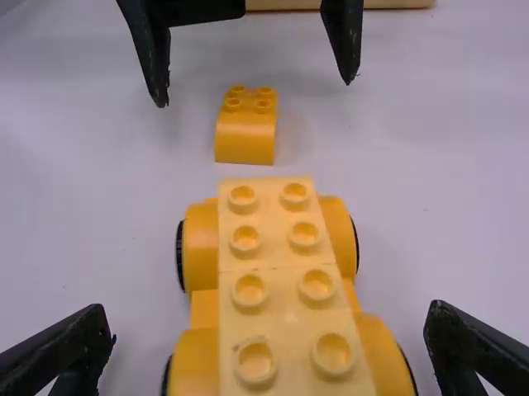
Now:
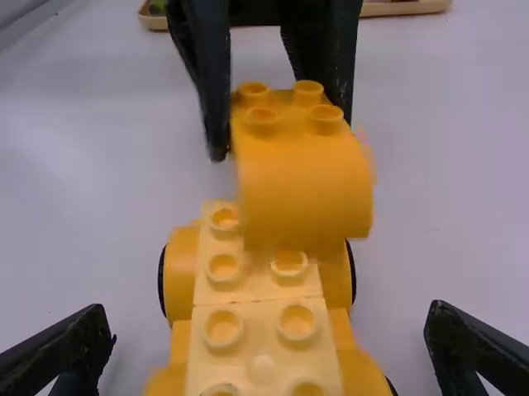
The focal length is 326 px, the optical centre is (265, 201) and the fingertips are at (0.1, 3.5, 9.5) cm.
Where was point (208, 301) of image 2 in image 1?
[233, 268]
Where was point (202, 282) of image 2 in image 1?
[225, 252]
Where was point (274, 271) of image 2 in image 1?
[292, 241]
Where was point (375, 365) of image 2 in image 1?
[385, 325]
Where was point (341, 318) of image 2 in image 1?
[349, 285]
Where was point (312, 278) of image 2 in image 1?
[326, 248]
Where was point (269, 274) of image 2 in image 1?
[288, 244]
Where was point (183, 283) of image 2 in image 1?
[200, 257]
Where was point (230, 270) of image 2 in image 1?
[251, 240]
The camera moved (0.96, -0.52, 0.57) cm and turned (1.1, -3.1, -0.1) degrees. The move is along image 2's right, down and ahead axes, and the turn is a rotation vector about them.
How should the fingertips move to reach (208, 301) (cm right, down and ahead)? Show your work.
Match in image 1: (233, 268)
Lens distortion: small
Without the rotation = (233, 268) rotated by (-1.1, 3.1, 0.1) degrees = (251, 274)
Shift in x = 251 - 208 = 43 px
Pixels from centre = 251 - 265 = -14 px
Depth = (focal length * move right - pixels from centre * move ahead) / shift = (326 * 0.96 - (-14) * 0.57) / 43 = (312.96 - (-7.98)) / 43 = 320.94 / 43 = 7.5 cm
Right of the camera = (x - centre x) * depth / focal length = (208 - 265) * 7.5 / 326 = -1.3 cm
Down from the camera = (y - centre y) * depth / focal length = (301 - 201) * 7.5 / 326 = 2.3 cm
Offset = (right, down, depth) - fingertips = (-1.3, 2.3, 7.5) - (0.1, 3.5, 9.5) = (-1.4, -1.2, -2.0) cm
Between the fingers? no
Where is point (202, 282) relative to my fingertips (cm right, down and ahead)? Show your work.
Match in image 1: (225, 252)
Lens distortion: small
Without the rotation = (225, 252) rotated by (-1.1, 3.1, 0.1) degrees = (243, 258)
Shift in x = 243 - 202 = 41 px
Pixels from centre = 243 - 265 = -22 px
Depth = (focal length * move right - pixels from centre * move ahead) / shift = (326 * 0.96 - (-22) * 0.57) / 41 = (312.96 - (-12.54)) / 41 = 325.5 / 41 = 7.9 cm
Right of the camera = (x - centre x) * depth / focal length = (202 - 265) * 7.9 / 326 = -1.5 cm
Down from the camera = (y - centre y) * depth / focal length = (282 - 201) * 7.9 / 326 = 2.0 cm
Offset = (right, down, depth) - fingertips = (-1.5, 2.0, 7.9) - (0.1, 3.5, 9.5) = (-1.6, -1.5, -1.6) cm
Between the fingers? no
